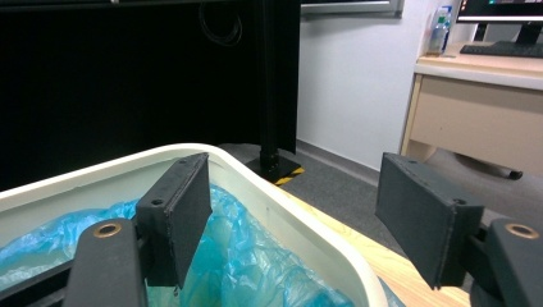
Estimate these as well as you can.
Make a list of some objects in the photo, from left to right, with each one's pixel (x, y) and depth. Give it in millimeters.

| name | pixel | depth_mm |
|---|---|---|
| black curtain | [81, 87] | 1101 |
| black cable | [235, 36] | 1503 |
| black metal stand | [269, 165] | 1798 |
| white plastic bin | [334, 260] | 112 |
| wooden desk | [396, 270] | 472 |
| clear plastic bottle | [438, 35] | 1229 |
| wooden desk | [489, 109] | 1146 |
| black keyboard | [498, 49] | 1276 |

